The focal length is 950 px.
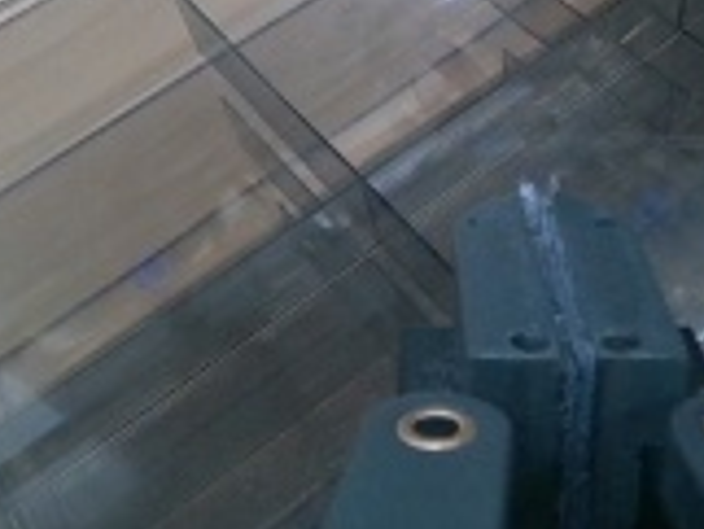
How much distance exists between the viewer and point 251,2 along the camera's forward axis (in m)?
0.191

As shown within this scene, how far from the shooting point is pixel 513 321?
86 millimetres

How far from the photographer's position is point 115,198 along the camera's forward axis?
19.9cm

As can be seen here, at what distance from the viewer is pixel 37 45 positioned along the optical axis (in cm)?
17.3

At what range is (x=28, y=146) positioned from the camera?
0.183 metres

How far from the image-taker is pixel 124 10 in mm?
179
